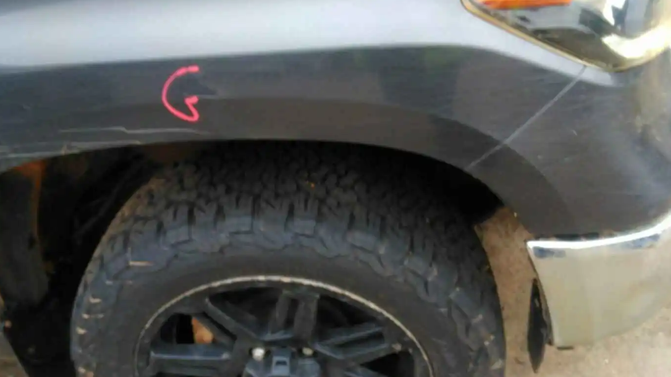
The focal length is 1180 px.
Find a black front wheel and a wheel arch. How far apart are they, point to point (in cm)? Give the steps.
Black front wheel: at (291, 322), depth ≈ 234.6 cm
Wheel arch: at (70, 227), depth ≈ 252.0 cm
Difference across the image ≈ 50.7 cm
Depth difference = 252.0 − 234.6 = 17.4 cm
Straight-line distance = √(difference across the image² + depth difference²) = √(50.7² + 17.4²) = 53.6 cm
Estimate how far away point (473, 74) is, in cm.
190.7
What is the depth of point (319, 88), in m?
1.934
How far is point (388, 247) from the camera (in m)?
2.151
